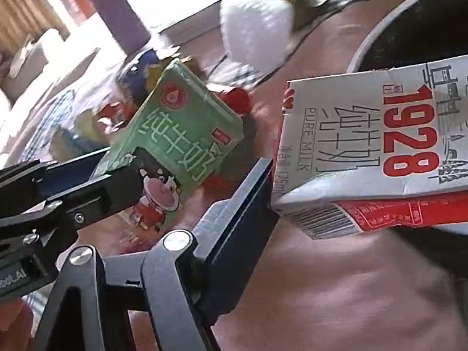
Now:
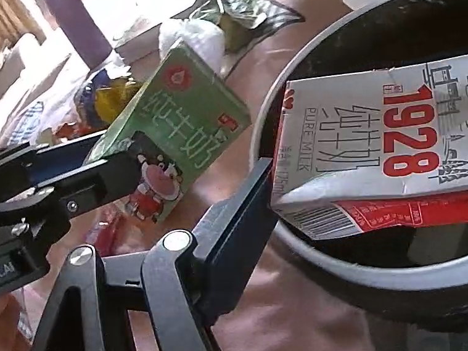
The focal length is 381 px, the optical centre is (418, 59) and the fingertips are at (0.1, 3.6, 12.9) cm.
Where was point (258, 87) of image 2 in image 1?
[330, 61]
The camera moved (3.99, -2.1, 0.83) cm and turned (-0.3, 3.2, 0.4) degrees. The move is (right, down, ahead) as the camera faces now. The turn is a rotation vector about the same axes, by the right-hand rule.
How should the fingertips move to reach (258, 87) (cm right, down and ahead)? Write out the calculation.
In image 1: (330, 61)
Lens distortion: too large to triangulate
Depth ≈ 26.6 cm
Right of the camera ≈ -11.9 cm
Down from the camera ≈ 2.1 cm
Offset = (right, down, depth) - fingertips = (-11.9, 2.1, 26.6) - (0.1, 3.6, 12.9) = (-12.0, -1.5, 13.7) cm
Is that point where the fingertips would close? no
